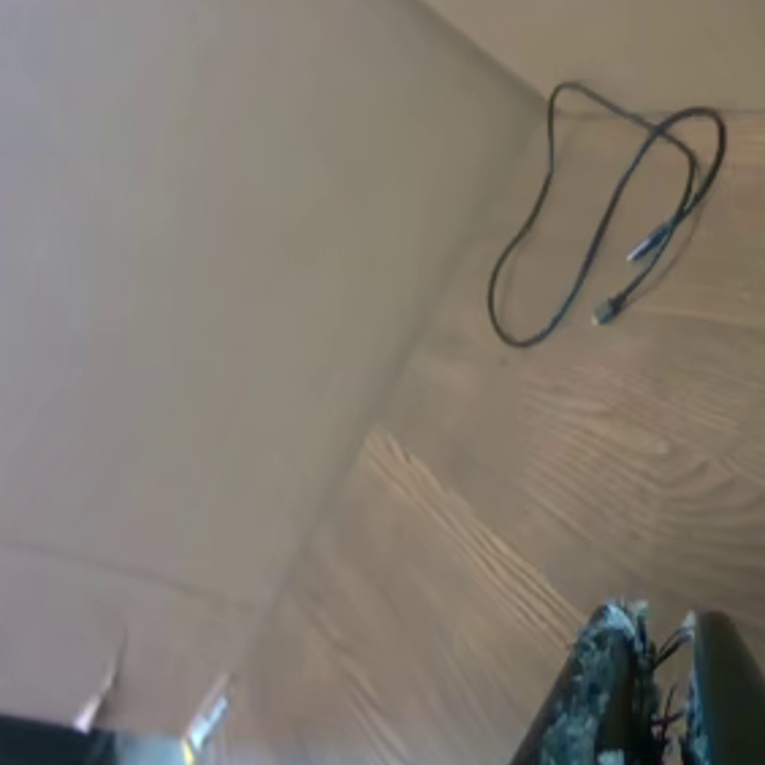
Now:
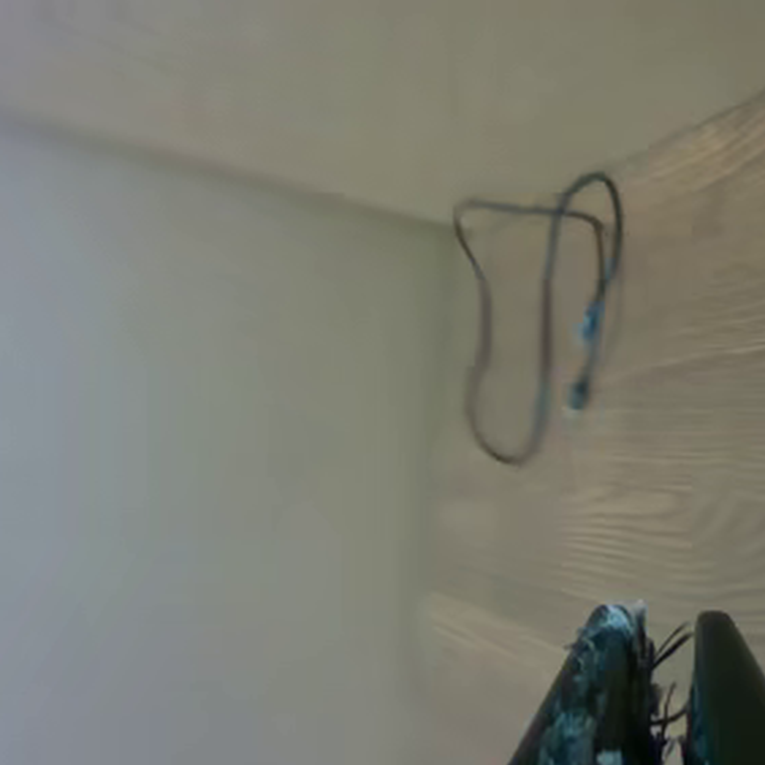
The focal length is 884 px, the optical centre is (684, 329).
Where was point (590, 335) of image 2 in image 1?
[643, 258]
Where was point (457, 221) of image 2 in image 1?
[553, 97]
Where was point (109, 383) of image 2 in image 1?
[162, 109]
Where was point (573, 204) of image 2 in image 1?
[676, 130]
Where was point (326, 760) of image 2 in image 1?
[222, 545]
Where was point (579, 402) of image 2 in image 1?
[606, 317]
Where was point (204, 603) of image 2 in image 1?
[168, 354]
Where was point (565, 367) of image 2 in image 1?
[604, 278]
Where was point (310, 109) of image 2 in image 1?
out of view
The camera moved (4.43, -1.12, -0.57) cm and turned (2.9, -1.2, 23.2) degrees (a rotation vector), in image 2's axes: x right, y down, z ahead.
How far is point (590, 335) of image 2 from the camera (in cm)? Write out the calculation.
Same point in image 1: (643, 258)
Lens distortion: small
Without the rotation = (643, 258) rotated by (-2.9, 1.2, -23.2) degrees = (645, 320)
Disparity in x = 645 - 590 = 55 px
Pixels from centre = 645 - 684 = -39 px
Depth = (focal length * move right - pixels from centre * move ahead) / disparity = (884 * 4.43 - (-39) * (-0.57)) / 55 = (3916.12 - 22.23) / 55 = 3893.89 / 55 = 70.8 cm
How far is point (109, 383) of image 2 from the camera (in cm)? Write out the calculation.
Same point in image 1: (162, 109)
Lens distortion: small
Without the rotation = (162, 109) rotated by (-2.9, 1.2, -23.2) degrees = (154, 372)
Disparity in x = 154 - 109 = 45 px
Pixels from centre = 154 - 684 = -530 px
Depth = (focal length * move right - pixels from centre * move ahead) / disparity = (884 * 4.43 - (-530) * (-0.57)) / 45 = (3916.12 - 302.1) / 45 = 3614.02 / 45 = 80.3 cm
